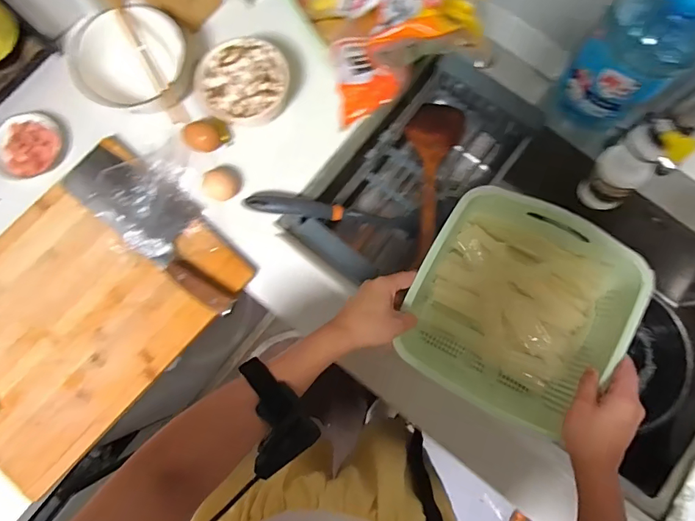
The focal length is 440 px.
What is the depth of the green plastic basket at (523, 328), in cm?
54.1
